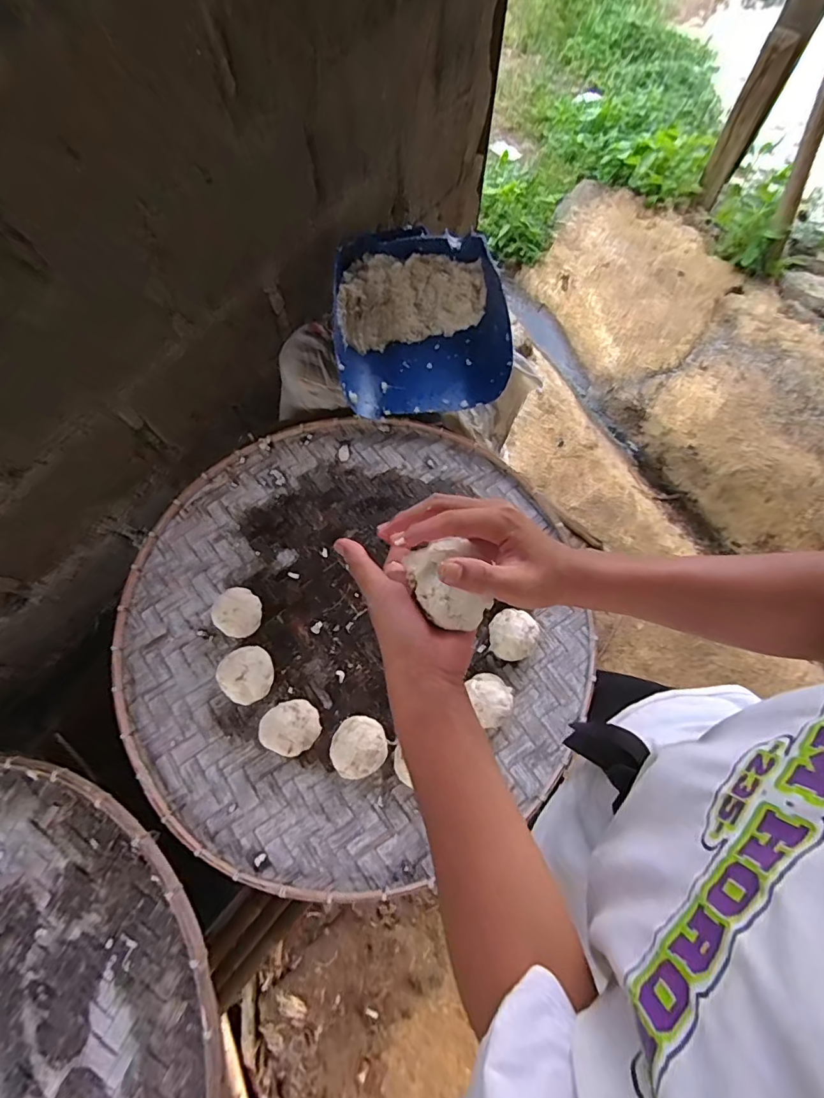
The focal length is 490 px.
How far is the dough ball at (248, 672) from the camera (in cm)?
72.1
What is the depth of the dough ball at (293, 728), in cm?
68.7
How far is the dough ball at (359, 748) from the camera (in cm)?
67.4
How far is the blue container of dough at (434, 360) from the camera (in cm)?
89.0
